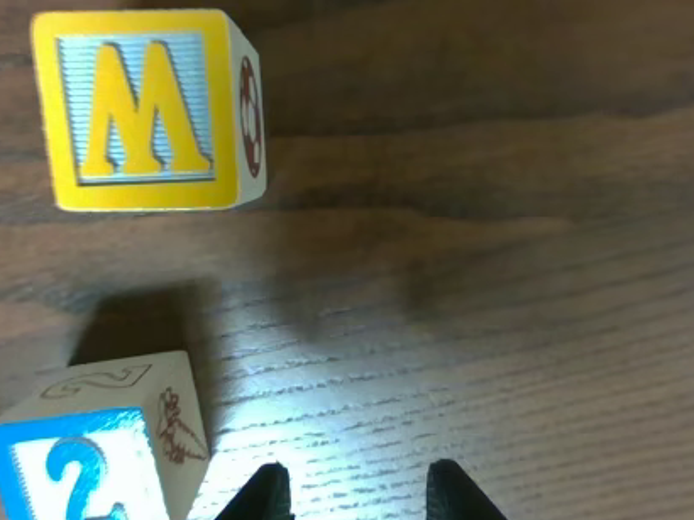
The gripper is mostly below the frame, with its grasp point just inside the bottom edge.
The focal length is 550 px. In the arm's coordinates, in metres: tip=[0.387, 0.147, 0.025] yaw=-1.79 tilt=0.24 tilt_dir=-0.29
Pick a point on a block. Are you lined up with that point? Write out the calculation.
Block: at (99, 456)
Spot straight below the gripper: (350, 419)
Gap right in the picture ~ -0.045 m
Gap up in the picture ~ 0.006 m (measured in the arm's xy plane; from this camera angle, the point appears below the landing spot)
Picture right, in the arm's axes = (cos(yaw), sin(yaw)) = (cos(-1.79), sin(-1.79)) = (-0.217, -0.976)
Picture up, in the arm's axes = (-sin(yaw), cos(yaw)) = (0.976, -0.217)
Move = gap right * picture right + gap up * picture up = -0.045 * (-0.217, -0.976) + 0.006 * (0.976, -0.217) = (0.016, 0.043) m
New position = tip + move = (0.387, 0.147) + (0.016, 0.043) = (0.403, 0.190) m
Length of the move = sqrt(0.016**2 + 0.043**2) = 0.046 m
Lined up (within 0.02 m)? 0.046 >= 0.02, so no
